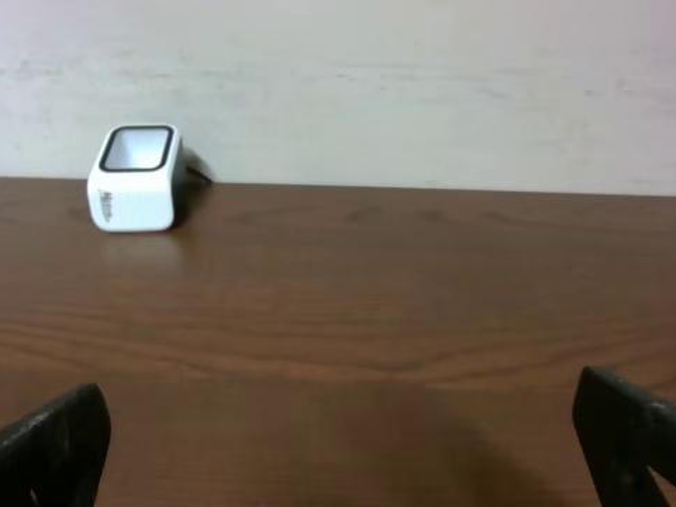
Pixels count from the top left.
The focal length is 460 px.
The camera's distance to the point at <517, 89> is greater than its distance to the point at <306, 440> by 26.3 cm.
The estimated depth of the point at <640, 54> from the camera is 51.5 cm.
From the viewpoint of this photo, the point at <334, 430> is 28.4 cm away.
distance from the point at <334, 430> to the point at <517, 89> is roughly 45.1 cm
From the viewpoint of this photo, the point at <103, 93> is 55.9 cm away.
